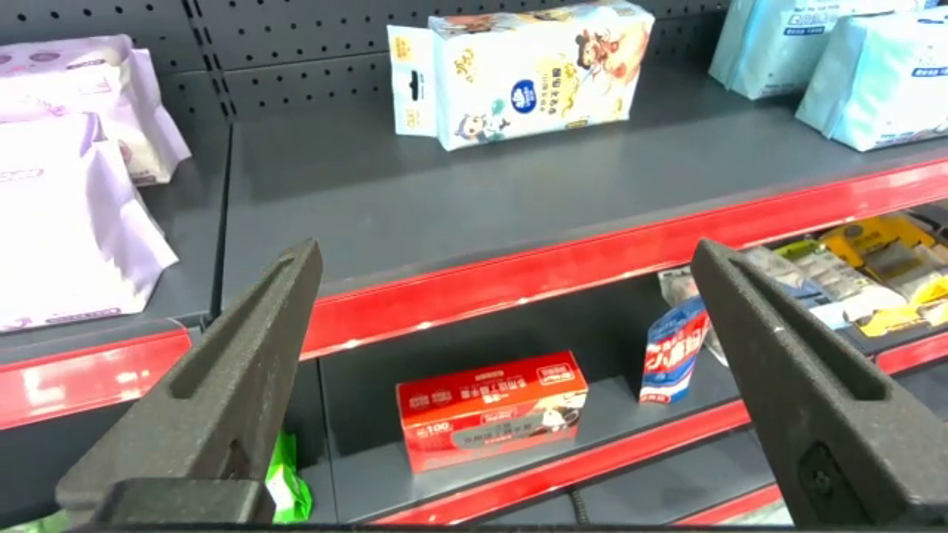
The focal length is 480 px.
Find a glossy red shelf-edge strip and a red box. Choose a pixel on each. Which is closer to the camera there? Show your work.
Glossy red shelf-edge strip: at (64, 384), depth ~ 31.5 cm
Red box: at (495, 409), depth ~ 60.3 cm
Compare the depths: 31.5 < 60.3
Closer: glossy red shelf-edge strip
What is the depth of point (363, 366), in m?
0.82
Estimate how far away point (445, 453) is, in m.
0.64
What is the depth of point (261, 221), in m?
0.40
